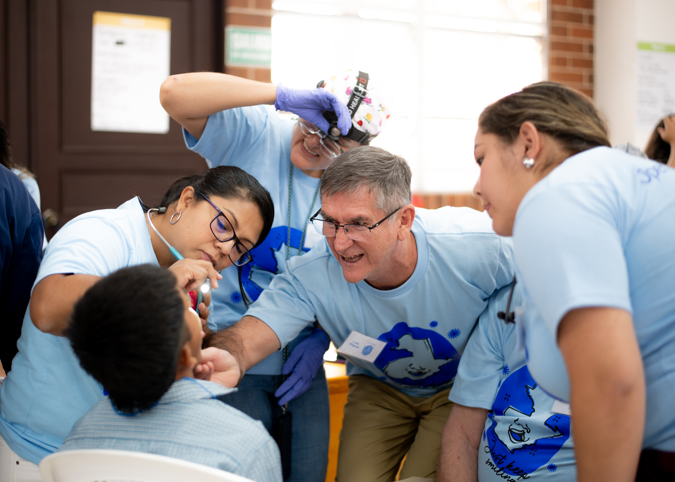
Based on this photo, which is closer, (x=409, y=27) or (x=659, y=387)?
(x=659, y=387)

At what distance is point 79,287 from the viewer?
1.07 m

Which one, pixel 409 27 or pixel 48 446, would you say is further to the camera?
pixel 409 27

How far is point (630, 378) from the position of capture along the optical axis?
0.74 m

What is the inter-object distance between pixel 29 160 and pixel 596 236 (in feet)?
12.0

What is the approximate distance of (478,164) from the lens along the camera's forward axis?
1.12m

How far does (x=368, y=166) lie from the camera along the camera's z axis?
1.64m

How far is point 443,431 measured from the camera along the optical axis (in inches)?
64.4

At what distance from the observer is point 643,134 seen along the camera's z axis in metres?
4.41

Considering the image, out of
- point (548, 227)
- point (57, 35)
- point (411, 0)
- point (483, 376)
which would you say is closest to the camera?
point (548, 227)

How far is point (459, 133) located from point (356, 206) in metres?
3.04

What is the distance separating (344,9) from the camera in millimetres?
4000

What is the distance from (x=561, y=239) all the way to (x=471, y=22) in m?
4.05

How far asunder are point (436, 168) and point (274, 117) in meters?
2.50

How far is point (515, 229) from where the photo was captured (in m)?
0.87

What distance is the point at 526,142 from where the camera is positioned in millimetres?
1009

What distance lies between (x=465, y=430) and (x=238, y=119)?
129cm

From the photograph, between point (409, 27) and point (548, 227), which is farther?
point (409, 27)

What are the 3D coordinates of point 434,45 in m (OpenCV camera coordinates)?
(0.79, -1.59, 4.25)

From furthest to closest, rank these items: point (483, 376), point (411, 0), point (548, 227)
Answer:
point (411, 0), point (483, 376), point (548, 227)

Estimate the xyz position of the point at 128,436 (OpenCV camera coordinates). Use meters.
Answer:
(-0.39, 0.37, 0.98)

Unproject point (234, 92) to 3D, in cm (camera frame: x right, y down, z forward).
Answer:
(-34, -49, 172)

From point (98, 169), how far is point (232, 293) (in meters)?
2.18
